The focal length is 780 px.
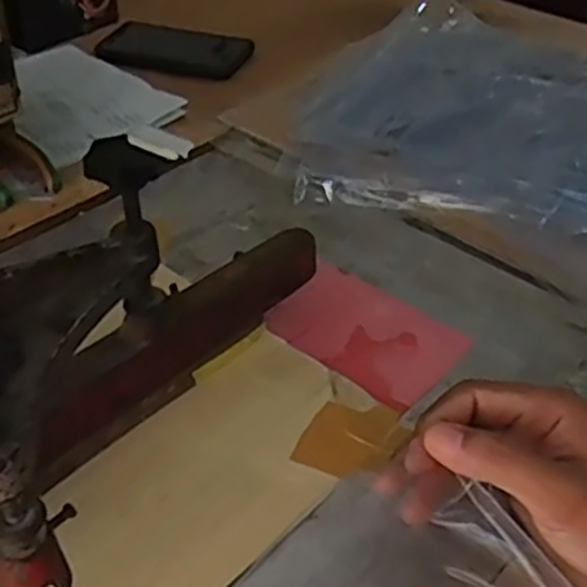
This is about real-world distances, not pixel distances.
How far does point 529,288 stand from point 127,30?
52.7 centimetres

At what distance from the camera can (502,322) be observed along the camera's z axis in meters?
0.522

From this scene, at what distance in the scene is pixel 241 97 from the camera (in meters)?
0.745

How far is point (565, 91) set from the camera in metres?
0.719

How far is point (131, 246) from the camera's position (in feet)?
1.202

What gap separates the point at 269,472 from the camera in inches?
16.48

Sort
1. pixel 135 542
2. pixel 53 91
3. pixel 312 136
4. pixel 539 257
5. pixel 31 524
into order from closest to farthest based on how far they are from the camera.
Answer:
pixel 31 524 → pixel 135 542 → pixel 539 257 → pixel 312 136 → pixel 53 91

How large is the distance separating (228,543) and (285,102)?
1.505 ft

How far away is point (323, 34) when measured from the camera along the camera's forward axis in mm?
841

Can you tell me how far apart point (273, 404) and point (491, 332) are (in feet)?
0.527

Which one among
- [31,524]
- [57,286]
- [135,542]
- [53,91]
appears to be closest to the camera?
[31,524]

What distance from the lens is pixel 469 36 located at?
32.16 inches

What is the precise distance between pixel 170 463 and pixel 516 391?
0.616ft

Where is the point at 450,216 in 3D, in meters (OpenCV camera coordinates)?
(0.117, -0.057, 0.582)

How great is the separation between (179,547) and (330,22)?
25.24 inches

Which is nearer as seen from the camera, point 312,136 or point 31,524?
point 31,524

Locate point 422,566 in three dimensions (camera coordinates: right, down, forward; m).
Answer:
(0.061, 0.130, 0.369)

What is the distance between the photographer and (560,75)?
0.746 meters

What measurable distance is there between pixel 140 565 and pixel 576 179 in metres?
0.414

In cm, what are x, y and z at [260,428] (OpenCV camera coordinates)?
(-1.9, 7.7, 44.1)

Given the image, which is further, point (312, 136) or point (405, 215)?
point (312, 136)

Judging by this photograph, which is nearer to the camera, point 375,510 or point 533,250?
point 375,510

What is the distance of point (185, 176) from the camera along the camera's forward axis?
2.118ft
